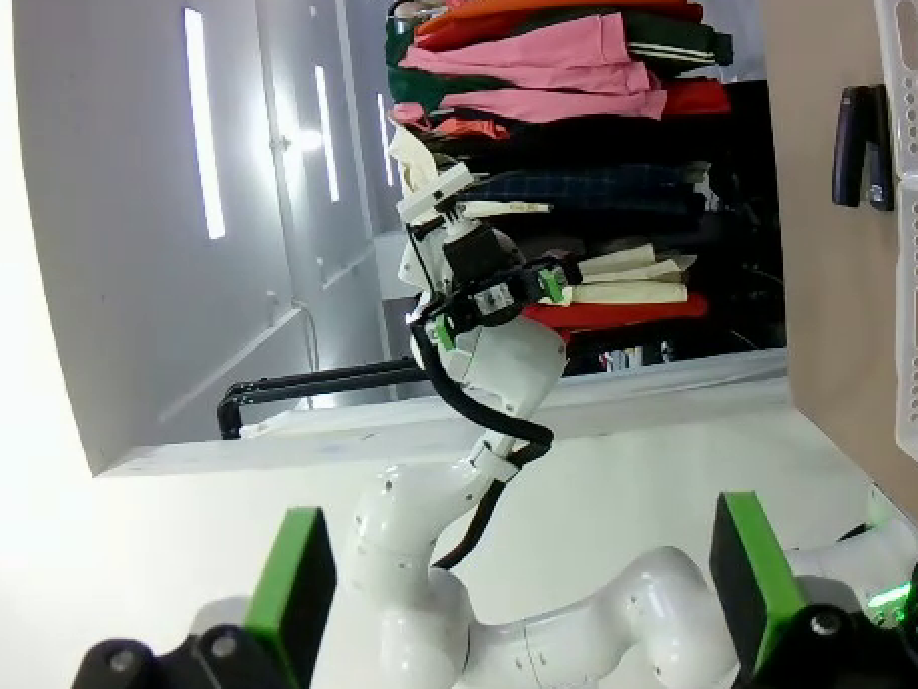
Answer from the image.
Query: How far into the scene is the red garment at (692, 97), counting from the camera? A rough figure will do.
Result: 1762 mm
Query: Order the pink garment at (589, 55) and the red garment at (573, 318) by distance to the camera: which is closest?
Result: the pink garment
